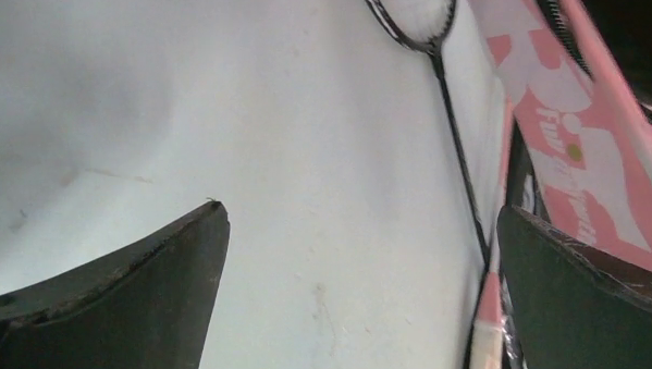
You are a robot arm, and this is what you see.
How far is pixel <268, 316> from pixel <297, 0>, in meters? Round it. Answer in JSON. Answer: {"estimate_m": 0.16}
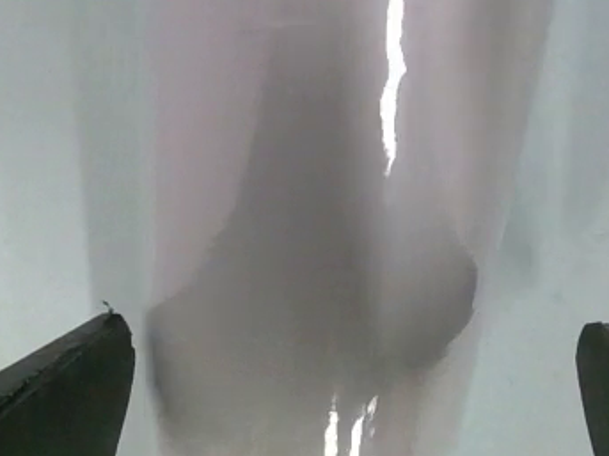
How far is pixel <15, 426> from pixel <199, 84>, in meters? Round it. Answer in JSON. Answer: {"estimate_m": 0.09}
